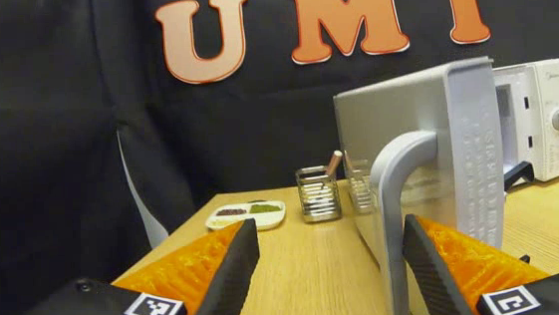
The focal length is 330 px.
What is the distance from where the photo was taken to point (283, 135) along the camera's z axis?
3.163ft

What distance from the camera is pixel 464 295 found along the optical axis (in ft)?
0.264

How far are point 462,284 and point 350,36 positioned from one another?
904 millimetres

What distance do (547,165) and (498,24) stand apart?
2.064ft

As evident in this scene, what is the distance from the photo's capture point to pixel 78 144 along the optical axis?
2.493ft

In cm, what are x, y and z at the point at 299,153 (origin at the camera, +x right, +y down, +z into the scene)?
(6.1, -1.5, 98.1)

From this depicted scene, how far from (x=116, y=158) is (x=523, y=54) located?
1.345m

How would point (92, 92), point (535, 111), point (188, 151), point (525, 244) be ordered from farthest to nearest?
point (188, 151)
point (92, 92)
point (535, 111)
point (525, 244)

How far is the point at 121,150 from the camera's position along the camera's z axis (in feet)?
3.187

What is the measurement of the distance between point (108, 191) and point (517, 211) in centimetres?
99.8

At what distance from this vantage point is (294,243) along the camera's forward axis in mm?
521

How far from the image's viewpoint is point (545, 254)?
0.266 meters

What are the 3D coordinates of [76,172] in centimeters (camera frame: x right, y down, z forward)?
(-54.7, 8.3, 74.2)

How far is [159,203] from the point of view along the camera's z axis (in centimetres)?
105.7

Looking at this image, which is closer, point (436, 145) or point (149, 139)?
point (436, 145)

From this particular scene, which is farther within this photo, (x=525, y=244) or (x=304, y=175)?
(x=304, y=175)

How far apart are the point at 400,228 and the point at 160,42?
3.274 ft

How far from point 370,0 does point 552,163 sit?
733mm

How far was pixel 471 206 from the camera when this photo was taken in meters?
0.120

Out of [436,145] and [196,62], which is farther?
[196,62]

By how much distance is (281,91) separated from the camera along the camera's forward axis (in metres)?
0.919

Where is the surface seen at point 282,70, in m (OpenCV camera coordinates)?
(0.006, -0.288, 0.900)

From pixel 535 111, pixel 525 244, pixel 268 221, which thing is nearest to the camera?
pixel 525 244
